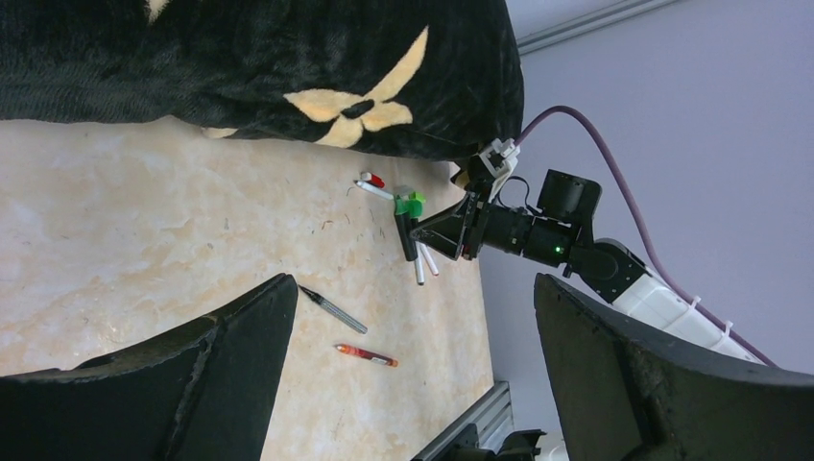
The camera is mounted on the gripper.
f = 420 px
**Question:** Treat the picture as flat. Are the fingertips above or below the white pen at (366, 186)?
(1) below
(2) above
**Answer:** (1)

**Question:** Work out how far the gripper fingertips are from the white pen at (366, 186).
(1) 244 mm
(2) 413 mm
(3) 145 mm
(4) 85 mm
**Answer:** (2)

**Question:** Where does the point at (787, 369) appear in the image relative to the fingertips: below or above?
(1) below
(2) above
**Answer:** (1)

